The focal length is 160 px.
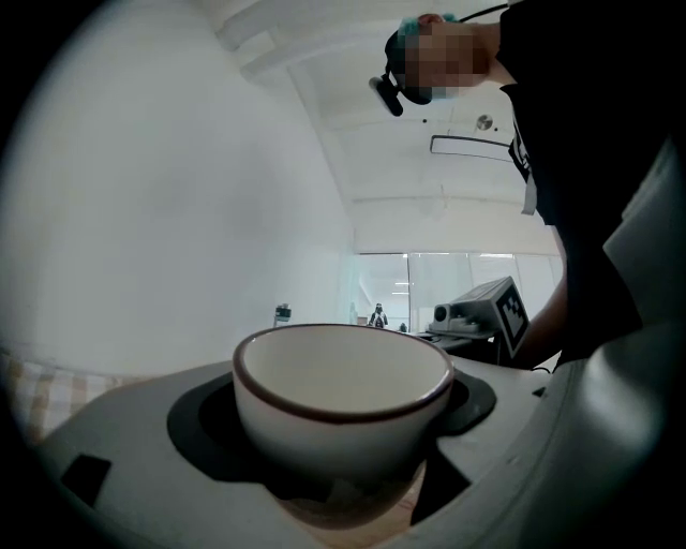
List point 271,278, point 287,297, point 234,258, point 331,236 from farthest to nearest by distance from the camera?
point 331,236 → point 287,297 → point 271,278 → point 234,258

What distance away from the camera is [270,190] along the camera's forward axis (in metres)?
0.710

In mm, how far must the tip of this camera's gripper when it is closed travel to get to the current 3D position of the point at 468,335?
110

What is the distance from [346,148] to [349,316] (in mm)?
2546

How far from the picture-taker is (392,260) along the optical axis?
3.281 meters

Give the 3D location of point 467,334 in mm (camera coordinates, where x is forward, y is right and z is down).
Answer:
(125, 118, 57)

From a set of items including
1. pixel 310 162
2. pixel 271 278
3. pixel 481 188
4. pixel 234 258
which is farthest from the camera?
pixel 481 188

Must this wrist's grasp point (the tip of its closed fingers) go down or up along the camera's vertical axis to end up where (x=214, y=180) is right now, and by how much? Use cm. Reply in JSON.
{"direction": "up", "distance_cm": 36.4}

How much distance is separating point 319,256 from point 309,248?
21.1cm

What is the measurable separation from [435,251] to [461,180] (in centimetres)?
145.3

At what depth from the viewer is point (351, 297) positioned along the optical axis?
2475 millimetres

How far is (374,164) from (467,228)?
2329mm

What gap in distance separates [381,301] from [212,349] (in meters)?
3.120

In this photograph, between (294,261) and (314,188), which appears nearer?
(294,261)

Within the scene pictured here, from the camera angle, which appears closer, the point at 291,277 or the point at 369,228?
the point at 291,277

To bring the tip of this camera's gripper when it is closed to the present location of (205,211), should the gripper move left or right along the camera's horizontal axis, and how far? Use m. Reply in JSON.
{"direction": "left", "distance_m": 0.435}

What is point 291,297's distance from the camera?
0.923m

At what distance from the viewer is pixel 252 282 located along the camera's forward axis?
62.4cm

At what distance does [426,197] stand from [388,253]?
4.845 ft

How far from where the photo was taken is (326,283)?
151.9 centimetres

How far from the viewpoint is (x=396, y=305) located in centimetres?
319.3

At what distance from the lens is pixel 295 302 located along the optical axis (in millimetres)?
974

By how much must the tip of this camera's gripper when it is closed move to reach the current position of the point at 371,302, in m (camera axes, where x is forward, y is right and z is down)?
(3.199, 0.583, 0.548)

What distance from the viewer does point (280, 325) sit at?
0.657 meters

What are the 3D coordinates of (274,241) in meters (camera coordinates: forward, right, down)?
(0.774, -0.345, -0.165)

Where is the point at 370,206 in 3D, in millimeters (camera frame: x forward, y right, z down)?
(3268, 581, -1451)
